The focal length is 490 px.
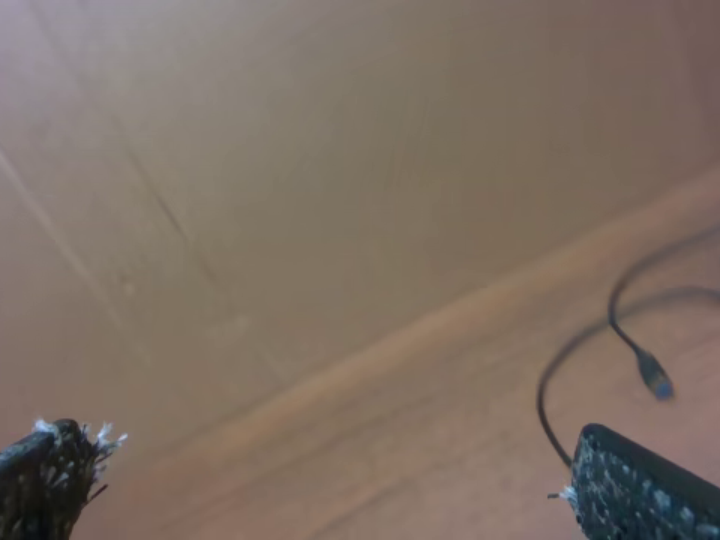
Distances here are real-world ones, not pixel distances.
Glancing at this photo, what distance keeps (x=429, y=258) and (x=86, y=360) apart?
46.7cm

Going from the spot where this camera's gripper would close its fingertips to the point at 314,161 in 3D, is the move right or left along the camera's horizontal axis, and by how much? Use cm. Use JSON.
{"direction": "left", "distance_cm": 5.0}

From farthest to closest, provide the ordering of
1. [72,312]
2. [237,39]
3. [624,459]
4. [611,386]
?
1. [72,312]
2. [237,39]
3. [611,386]
4. [624,459]

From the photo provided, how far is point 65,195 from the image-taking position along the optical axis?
0.564 m

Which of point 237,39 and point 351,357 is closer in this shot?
point 237,39

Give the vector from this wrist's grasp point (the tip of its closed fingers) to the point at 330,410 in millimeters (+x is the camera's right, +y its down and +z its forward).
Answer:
(-29, 123, 452)

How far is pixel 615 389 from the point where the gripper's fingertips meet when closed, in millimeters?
336

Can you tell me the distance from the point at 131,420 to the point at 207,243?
278mm

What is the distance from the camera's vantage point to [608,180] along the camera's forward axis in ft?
1.953

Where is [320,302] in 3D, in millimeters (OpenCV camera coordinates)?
(-51, 41, 619)

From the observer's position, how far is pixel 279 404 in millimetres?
624

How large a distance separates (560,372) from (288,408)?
0.326 m

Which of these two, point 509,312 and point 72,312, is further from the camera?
point 72,312

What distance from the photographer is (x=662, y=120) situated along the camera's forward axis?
1.898 ft

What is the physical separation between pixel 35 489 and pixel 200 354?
58.5 centimetres

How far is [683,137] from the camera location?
0.586m

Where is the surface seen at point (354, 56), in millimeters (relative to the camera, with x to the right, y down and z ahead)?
(-6, -237, 538)

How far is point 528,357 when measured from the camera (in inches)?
17.69

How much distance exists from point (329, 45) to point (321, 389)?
400 mm

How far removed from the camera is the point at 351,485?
0.419 metres

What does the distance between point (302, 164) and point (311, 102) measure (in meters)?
0.070

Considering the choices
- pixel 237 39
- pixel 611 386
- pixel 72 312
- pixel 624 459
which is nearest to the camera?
pixel 624 459

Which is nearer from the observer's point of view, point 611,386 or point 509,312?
point 611,386

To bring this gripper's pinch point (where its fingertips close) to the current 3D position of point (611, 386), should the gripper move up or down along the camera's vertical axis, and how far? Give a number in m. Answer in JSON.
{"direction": "down", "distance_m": 0.052}

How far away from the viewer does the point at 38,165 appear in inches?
21.76

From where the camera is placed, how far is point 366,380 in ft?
1.851

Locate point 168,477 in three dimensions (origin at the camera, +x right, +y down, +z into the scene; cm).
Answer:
(-24.1, 26.1, 60.1)
